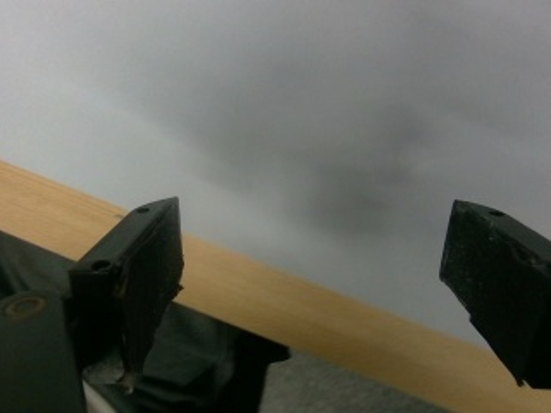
Estimate the camera's range to the spot at pixel (119, 176).
Options: 14.9 centimeters | 10.5 centimeters
=> 14.9 centimeters
Give the depth of the spot at pixel (391, 391) relative to the camera.
Options: 8.1 centimeters | 17.6 centimeters | 3.8 centimeters
=> 17.6 centimeters
At what distance from the camera does the spot at pixel (31, 116) appear?
Options: 14.4 centimeters | 25.4 centimeters
=> 14.4 centimeters
camera to the spot at pixel (238, 100) distance pls
Options: 13.4 centimeters | 22.8 centimeters
=> 13.4 centimeters
Give me the depth of the spot at pixel (355, 376).
Options: 37.4 centimeters | 8.2 centimeters | 3.9 centimeters | 17.5 centimeters
=> 17.5 centimeters
Depth reading at the spot at pixel (209, 184)?
Options: 7.7 centimeters | 52.9 centimeters | 27.8 centimeters | 14.6 centimeters
=> 14.6 centimeters
